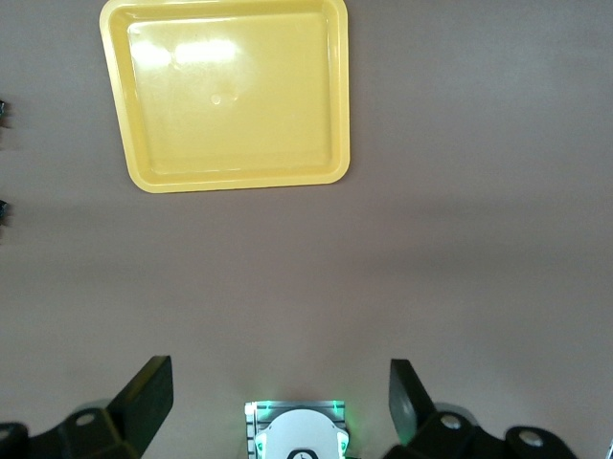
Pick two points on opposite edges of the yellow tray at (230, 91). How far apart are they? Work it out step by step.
Real span ≈ 33.5 cm
Edges: (114, 96), (349, 93)
Span in the image = √((349 − 114)² + (96 − 93)²) = 235 px
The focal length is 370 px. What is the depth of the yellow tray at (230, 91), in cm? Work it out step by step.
Depth = focal length × real span ÷ span in the image = 370 × 33.5 ÷ 235 = 52.7 cm
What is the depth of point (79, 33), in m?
0.521
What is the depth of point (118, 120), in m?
0.532
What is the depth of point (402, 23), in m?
0.525
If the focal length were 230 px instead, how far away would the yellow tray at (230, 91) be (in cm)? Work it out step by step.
Depth = focal length × real span ÷ span in the image = 230 × 33.5 ÷ 235 = 32.8 cm
